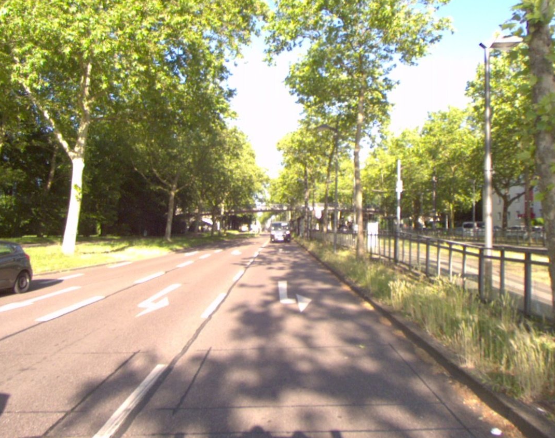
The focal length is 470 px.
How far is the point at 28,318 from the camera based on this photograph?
9.23 metres

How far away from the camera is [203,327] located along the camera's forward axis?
26.4ft

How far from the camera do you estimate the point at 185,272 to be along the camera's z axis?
18331 mm

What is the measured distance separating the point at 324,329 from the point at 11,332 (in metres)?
5.44

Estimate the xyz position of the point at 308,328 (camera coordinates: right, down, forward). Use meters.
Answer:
(0.47, 1.80, 7.73)

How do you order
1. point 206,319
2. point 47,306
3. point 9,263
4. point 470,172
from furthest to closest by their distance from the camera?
point 470,172
point 9,263
point 47,306
point 206,319

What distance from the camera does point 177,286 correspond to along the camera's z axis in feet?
45.2

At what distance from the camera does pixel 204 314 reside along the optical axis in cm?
930

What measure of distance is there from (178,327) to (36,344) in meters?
2.23

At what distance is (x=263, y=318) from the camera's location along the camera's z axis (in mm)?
8725

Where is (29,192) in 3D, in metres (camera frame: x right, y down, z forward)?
(-21.57, -2.26, 40.06)

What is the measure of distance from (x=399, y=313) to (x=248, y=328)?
251 cm

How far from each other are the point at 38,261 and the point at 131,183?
1388 inches

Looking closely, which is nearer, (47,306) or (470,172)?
(47,306)

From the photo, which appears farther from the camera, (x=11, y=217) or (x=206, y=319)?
(x=11, y=217)

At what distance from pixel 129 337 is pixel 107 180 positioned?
4203 centimetres

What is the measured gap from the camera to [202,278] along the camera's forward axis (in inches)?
630

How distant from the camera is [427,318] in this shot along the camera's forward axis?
6731 mm

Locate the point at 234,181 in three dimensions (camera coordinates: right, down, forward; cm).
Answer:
(-506, -409, 5171)

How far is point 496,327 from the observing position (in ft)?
20.5

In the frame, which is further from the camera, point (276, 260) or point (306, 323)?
point (276, 260)

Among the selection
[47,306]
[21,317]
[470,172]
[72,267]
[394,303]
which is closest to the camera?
[394,303]

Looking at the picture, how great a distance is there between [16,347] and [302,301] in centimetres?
572
